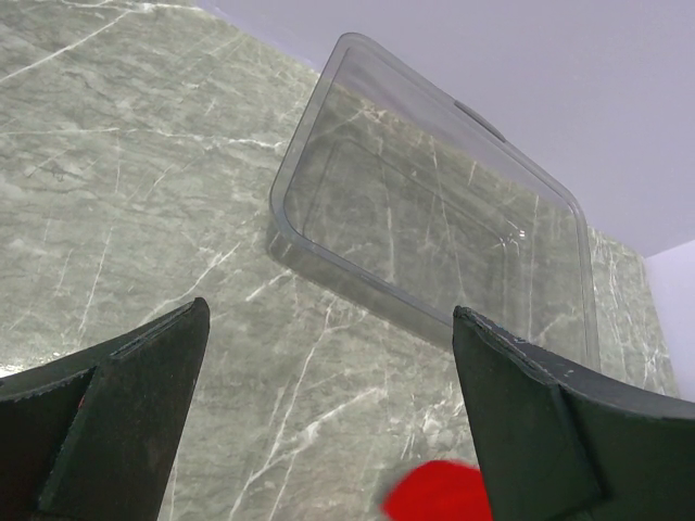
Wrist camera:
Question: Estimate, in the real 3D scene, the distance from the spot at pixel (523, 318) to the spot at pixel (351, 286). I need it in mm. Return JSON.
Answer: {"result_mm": 288}

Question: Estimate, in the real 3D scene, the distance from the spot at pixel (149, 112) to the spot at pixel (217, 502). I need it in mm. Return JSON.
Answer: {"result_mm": 352}

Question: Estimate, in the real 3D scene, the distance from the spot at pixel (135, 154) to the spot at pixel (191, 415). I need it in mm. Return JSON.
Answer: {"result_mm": 236}

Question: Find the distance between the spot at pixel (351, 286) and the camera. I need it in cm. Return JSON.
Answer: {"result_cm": 44.4}

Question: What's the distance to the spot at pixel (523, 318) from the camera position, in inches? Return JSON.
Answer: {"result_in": 23.2}

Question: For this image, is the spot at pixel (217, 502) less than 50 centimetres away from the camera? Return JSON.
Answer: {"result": true}

